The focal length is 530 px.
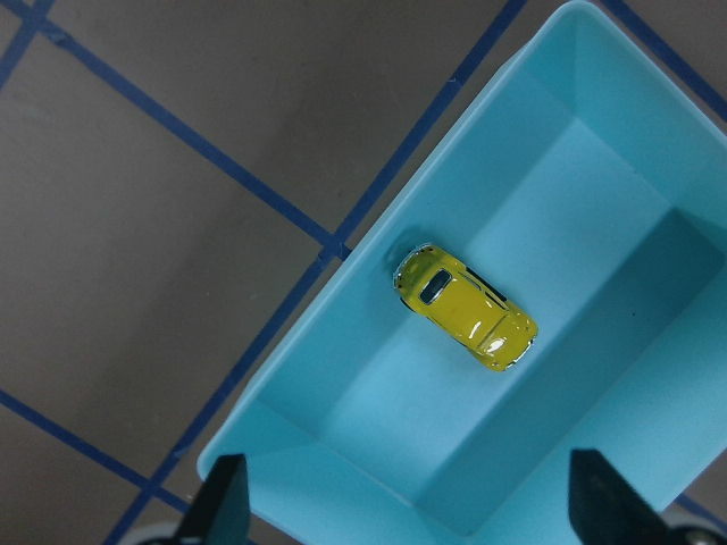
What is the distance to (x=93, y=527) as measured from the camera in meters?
0.422

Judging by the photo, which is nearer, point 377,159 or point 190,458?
point 377,159

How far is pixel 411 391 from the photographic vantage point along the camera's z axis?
0.397 metres

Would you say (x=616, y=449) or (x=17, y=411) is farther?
(x=17, y=411)

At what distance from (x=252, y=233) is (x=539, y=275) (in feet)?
0.678

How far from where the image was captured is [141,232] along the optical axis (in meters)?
0.369

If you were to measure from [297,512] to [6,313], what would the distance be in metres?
0.254

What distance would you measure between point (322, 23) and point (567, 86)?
162 millimetres

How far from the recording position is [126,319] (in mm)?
383

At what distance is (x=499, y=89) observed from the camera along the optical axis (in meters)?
0.256

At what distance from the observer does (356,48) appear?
345 millimetres

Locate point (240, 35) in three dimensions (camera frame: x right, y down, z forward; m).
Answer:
(-0.081, -0.153, 0.341)

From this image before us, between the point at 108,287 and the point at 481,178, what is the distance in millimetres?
274

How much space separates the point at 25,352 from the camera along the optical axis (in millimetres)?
387

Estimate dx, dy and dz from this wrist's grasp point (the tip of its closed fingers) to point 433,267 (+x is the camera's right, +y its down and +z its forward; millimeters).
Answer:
(32, -61, 186)

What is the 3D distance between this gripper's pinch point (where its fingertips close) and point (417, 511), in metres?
0.288

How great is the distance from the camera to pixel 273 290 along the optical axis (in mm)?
380

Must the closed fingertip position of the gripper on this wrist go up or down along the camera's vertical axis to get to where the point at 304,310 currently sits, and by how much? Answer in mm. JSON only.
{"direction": "up", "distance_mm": 30}

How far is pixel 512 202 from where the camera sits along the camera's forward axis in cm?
36.9

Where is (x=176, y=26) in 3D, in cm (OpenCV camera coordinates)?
(-12.2, -15.8, 33.9)

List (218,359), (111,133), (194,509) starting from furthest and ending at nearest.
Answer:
(218,359), (111,133), (194,509)

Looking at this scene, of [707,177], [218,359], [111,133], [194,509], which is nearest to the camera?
[194,509]

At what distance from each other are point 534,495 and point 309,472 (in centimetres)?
17.5

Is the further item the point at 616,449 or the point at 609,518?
the point at 616,449

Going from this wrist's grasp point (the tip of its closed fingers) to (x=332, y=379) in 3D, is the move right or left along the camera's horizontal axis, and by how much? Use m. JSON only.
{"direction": "left", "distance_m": 0.037}

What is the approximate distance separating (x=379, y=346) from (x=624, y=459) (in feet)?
0.604

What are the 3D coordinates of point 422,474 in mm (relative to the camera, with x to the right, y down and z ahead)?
(44, 158, 413)
